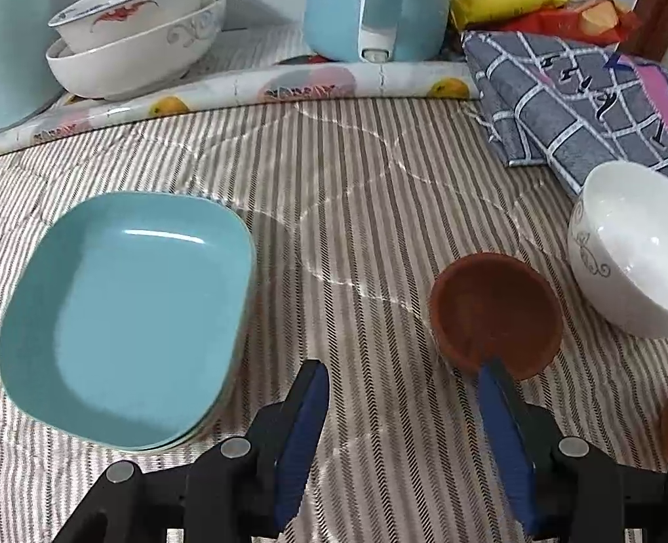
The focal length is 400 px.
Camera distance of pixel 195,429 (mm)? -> 152
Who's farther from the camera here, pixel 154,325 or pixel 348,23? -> pixel 348,23
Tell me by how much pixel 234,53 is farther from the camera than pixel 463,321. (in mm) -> 180
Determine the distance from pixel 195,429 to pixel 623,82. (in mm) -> 425
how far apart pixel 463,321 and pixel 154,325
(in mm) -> 169
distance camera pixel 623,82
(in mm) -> 275
